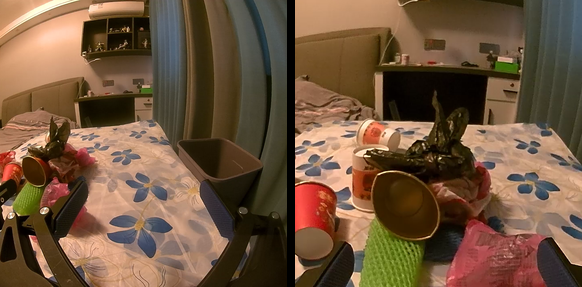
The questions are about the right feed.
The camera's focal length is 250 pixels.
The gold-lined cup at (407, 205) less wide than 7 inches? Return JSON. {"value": true}
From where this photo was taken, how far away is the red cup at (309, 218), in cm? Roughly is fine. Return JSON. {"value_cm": 24}
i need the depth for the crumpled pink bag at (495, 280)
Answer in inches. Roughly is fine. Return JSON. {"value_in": 7}
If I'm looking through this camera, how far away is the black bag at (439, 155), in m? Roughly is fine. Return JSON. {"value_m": 0.28}
